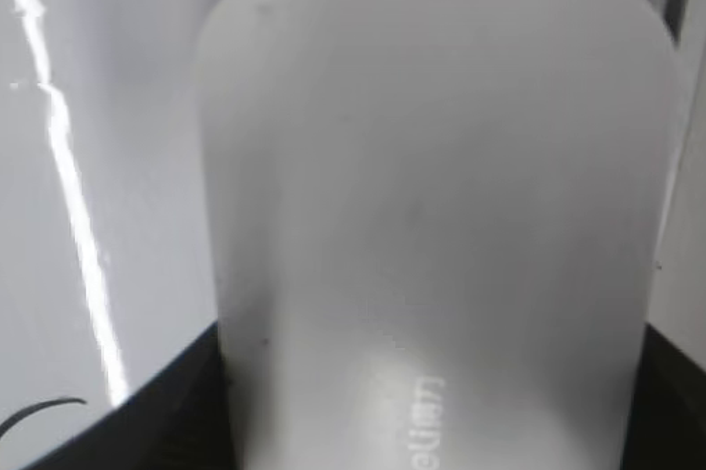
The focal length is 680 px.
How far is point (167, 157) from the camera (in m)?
0.13
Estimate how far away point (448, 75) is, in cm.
8.7
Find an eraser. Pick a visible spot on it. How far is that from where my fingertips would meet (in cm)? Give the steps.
Where the fingertips would meet: at (425, 355), depth: about 12.1 cm
Eraser: at (429, 182), depth: about 9.1 cm
Ahead = object depth - fingertip depth = 9.1 - 12.1 = -3.0 cm
Right of the fingertips: about 0.1 cm
Down from the fingertips: about -3.0 cm
Total distance = sqrt(ahead^2 + right^2 + down^2) = sqrt((-3.0)^2 + 0.1^2 + (-3.0)^2) = 4.2 cm
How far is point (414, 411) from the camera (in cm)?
10.3
